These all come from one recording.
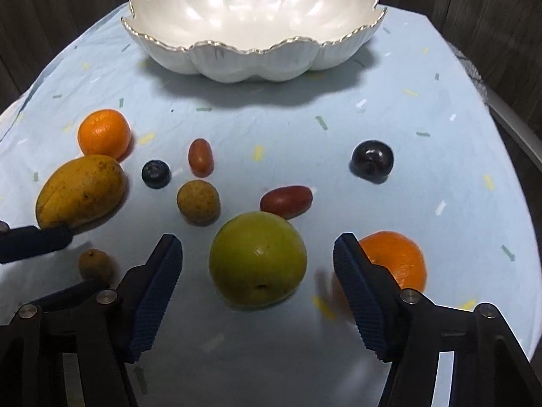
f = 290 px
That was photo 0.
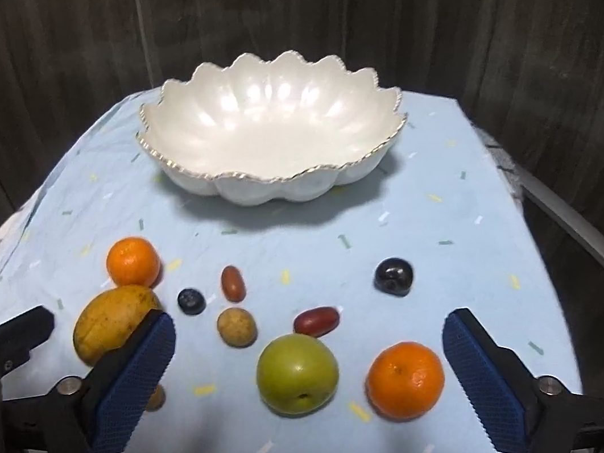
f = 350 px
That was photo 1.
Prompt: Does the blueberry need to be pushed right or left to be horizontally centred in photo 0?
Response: right

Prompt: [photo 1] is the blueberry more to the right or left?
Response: right

